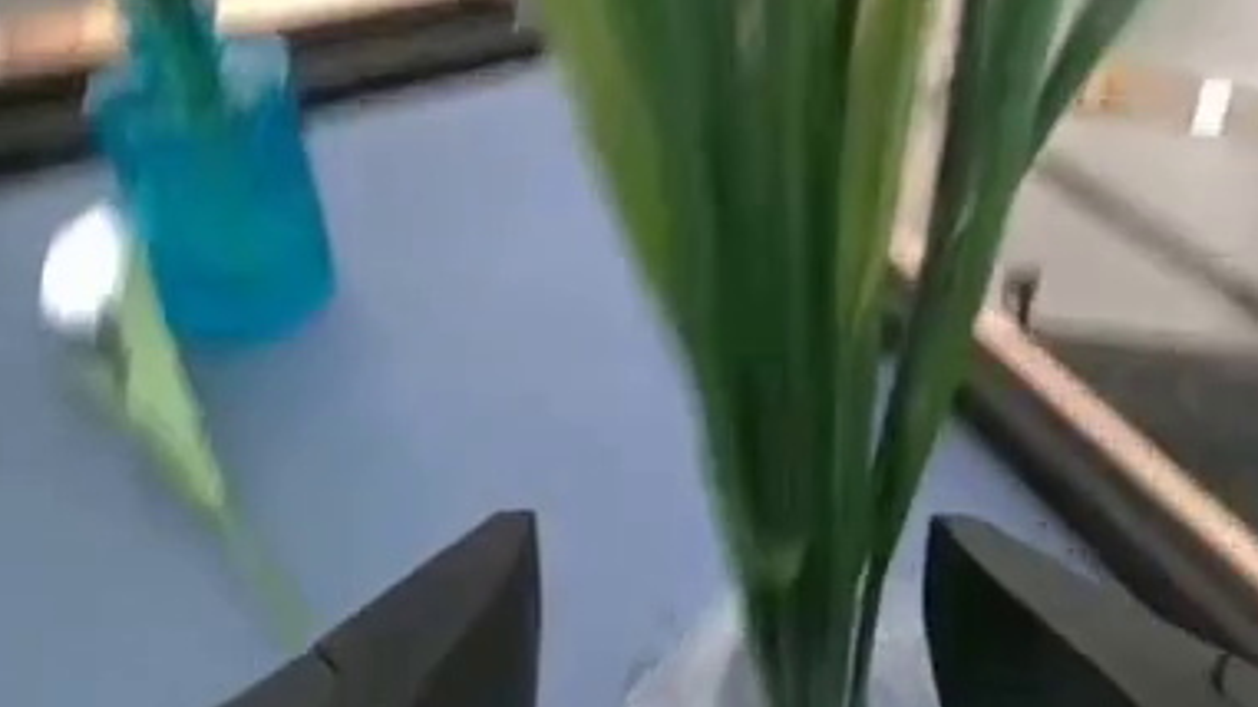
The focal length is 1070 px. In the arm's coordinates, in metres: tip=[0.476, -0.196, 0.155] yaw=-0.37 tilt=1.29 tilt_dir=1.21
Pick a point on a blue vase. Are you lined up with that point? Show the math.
Blue vase: at (196, 113)
Spot straight below the gripper: (741, 561)
Offset right in the image ≈ -0.146 m
Offset up in the image ≈ 0.231 m
Image right, in the arm's axes = (cos(yaw), sin(yaw)) = (cos(-0.37), sin(-0.37)) = (0.932, -0.362)
Image up, in the arm's axes = (-sin(yaw), cos(yaw)) = (0.362, 0.932)
Move = offset right × image right + offset up × image up = -0.146 × (0.932, -0.362) + 0.231 × (0.362, 0.932) = (-0.052, 0.268) m
Target = tip + move = (0.476, -0.196) + (-0.052, 0.268) = (0.424, 0.072) m
Distance to move = √((-0.052)² + 0.268²) = 0.273 m
Lined up (within 0.02 m)? 0.273 ≥ 0.02, so no
